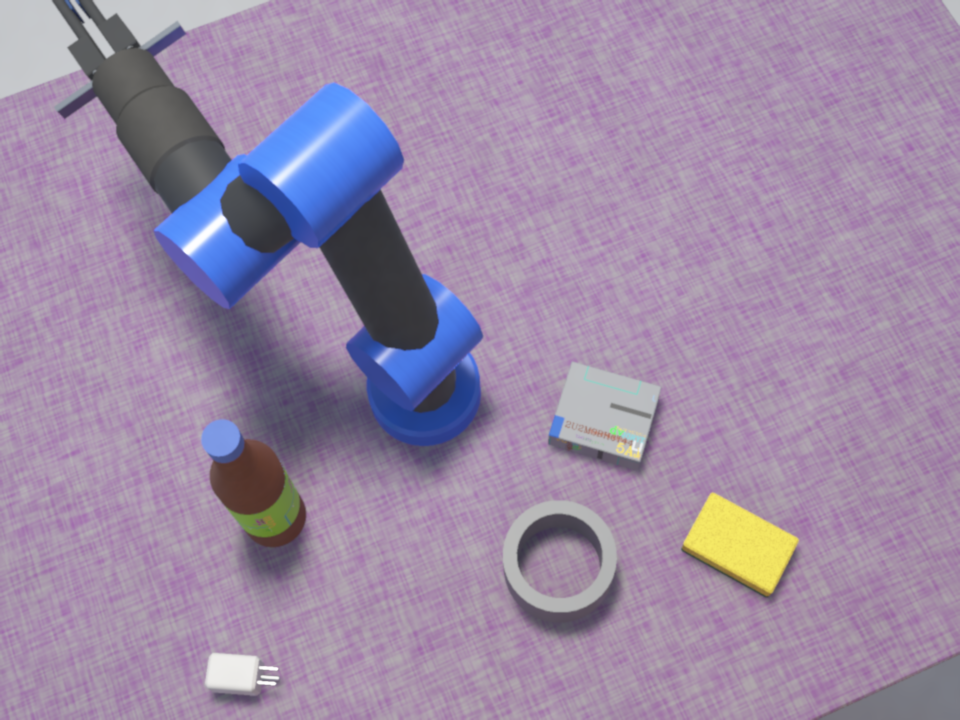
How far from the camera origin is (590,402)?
3.972 feet

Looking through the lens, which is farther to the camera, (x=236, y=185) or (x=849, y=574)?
(x=849, y=574)

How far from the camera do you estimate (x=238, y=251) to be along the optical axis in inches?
38.09

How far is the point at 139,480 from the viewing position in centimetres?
122.8

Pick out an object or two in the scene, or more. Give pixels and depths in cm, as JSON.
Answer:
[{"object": "box", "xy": [604, 415], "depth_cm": 120.5}, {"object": "sponge", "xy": [740, 545], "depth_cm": 116.0}]

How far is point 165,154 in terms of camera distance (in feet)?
3.281

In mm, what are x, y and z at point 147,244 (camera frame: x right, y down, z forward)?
(-341, -119, 1323)

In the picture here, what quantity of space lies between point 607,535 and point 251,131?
58.0 centimetres

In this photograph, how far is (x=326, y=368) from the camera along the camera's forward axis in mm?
1264

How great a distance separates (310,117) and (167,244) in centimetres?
16.3

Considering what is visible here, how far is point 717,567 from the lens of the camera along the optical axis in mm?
1166

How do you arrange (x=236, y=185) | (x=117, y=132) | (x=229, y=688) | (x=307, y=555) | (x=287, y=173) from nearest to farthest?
(x=287, y=173)
(x=236, y=185)
(x=117, y=132)
(x=229, y=688)
(x=307, y=555)

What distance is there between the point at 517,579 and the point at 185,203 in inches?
16.94

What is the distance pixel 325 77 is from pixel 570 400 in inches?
18.18

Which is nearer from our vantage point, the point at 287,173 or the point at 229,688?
the point at 287,173

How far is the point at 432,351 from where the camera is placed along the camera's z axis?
109.3 centimetres

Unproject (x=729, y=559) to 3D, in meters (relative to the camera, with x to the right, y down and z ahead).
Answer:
(0.224, 0.179, 1.156)

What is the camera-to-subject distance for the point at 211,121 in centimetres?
137.5
